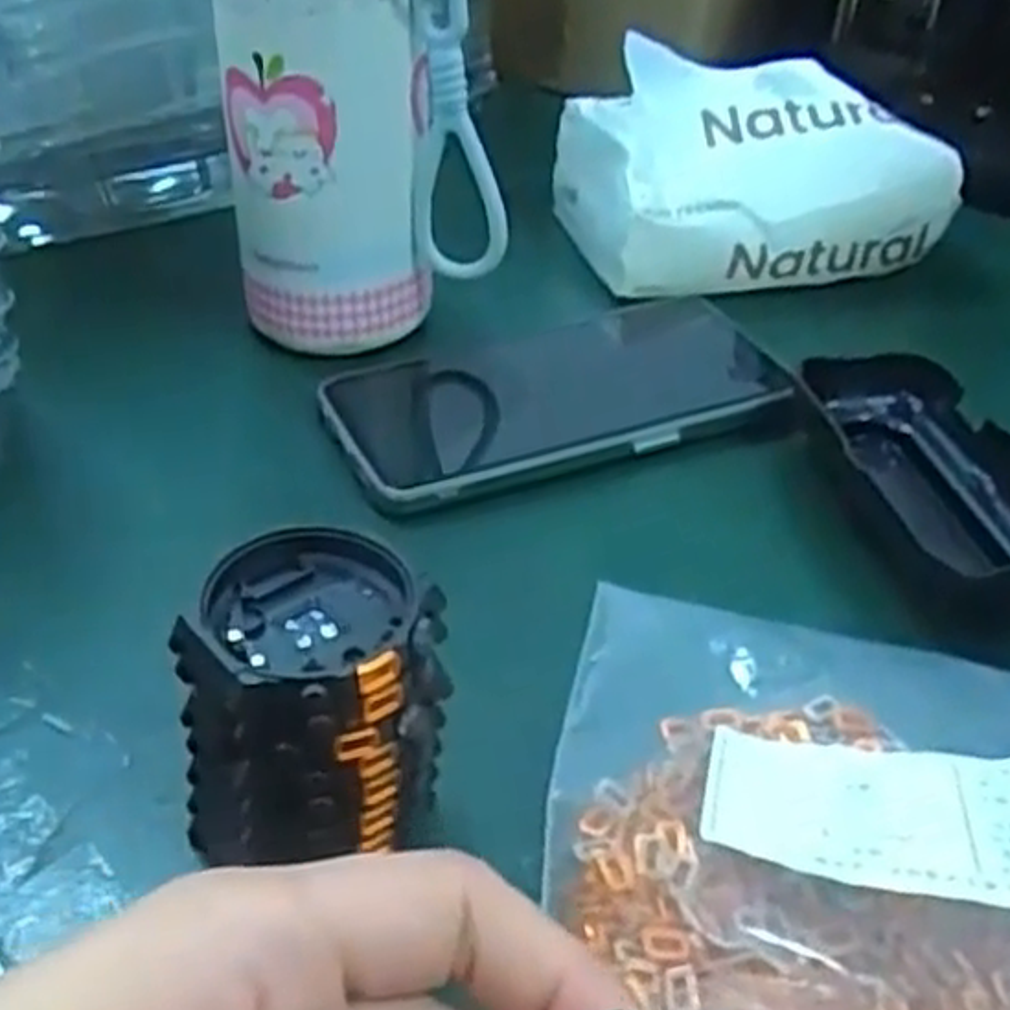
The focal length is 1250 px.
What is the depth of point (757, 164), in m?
0.491
